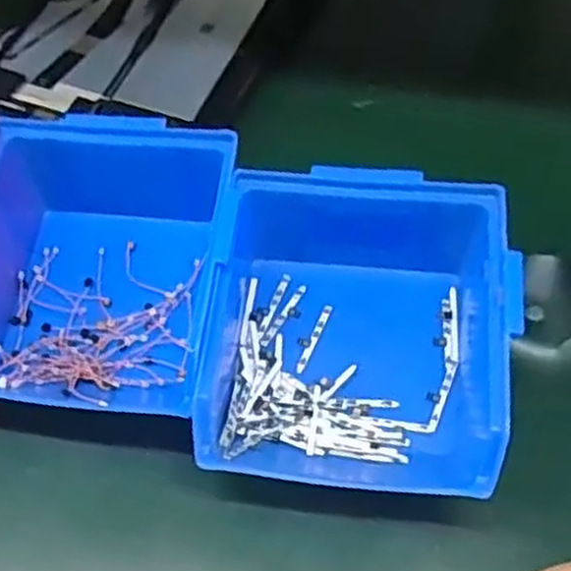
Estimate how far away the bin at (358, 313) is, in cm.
34.8
